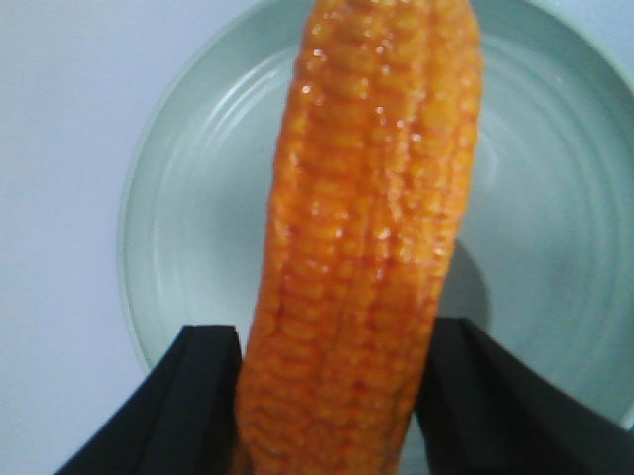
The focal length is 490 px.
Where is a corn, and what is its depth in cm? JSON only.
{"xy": [379, 133], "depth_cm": 8.8}
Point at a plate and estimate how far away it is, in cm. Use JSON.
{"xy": [542, 272], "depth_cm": 17.2}
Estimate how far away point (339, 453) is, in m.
0.095
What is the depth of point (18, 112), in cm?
26.2
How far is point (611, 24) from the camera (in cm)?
17.8
